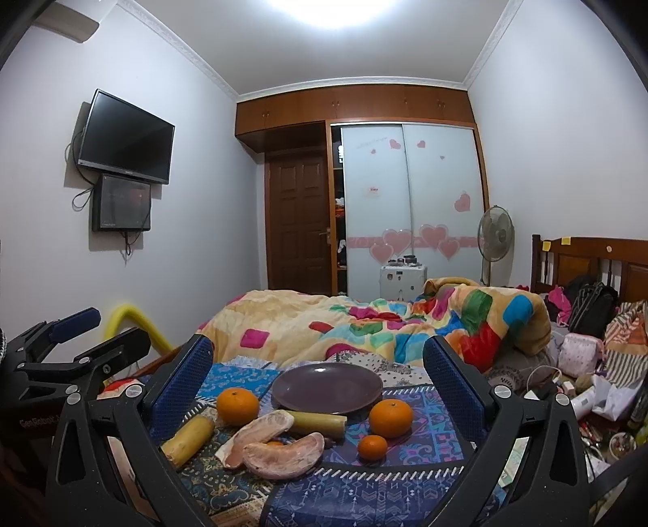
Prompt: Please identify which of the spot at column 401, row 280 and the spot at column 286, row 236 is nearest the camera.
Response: The spot at column 401, row 280.

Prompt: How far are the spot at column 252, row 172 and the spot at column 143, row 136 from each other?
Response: Roughly 1.85 meters.

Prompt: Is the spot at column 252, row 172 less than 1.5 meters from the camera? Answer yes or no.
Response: No.

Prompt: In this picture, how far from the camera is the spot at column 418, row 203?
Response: Roughly 2.07 meters.

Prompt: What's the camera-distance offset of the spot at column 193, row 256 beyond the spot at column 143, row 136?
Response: Roughly 0.74 meters.

